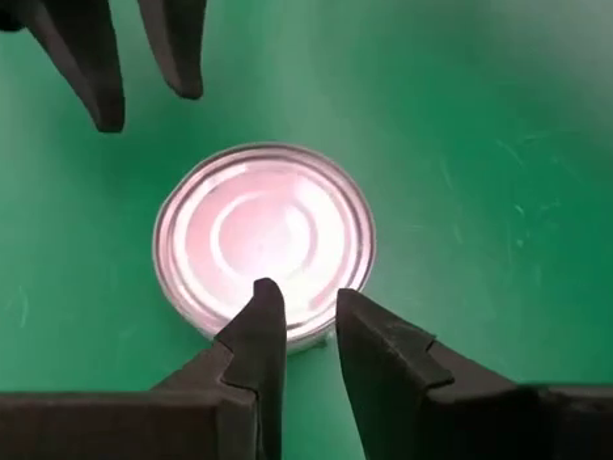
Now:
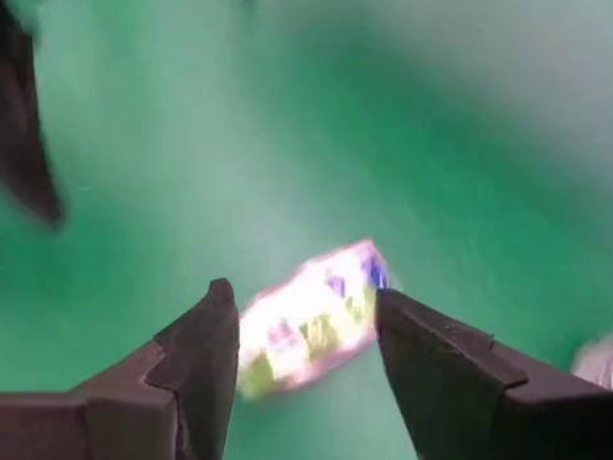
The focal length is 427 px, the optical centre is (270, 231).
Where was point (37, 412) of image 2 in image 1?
on the gripper
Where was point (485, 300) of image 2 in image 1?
[527, 292]
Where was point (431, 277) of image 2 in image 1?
[458, 247]
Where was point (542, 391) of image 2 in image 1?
on the gripper
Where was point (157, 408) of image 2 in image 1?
on the gripper
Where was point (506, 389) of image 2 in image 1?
on the gripper
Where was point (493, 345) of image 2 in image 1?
on the gripper
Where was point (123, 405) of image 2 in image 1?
on the gripper
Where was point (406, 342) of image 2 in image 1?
on the gripper
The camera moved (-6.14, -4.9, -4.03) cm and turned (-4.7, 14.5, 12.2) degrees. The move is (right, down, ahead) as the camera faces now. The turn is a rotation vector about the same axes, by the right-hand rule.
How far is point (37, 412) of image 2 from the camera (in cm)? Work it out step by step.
In image 1: it moves with the camera, so can't triangulate
Depth by eye ≈ 3.5 cm
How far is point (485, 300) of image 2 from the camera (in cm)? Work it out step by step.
In image 1: (527, 292)
Lens distortion: small
With the camera's turn undone = (527, 292) rotated by (4.7, -14.5, -12.2) degrees = (399, 213)
Disparity in y = 213 - 300 = -87 px
Pixels from centre = 213 - 231 = -18 px
Depth = (focal length × move down - pixels from centre × move ahead) / disparity = (427 × (-4.9) - (-18) × (-4.03)) / (-87) = (-2092.3 - 72.54) / (-87) = -2164.84 / (-87) = 24.9 cm
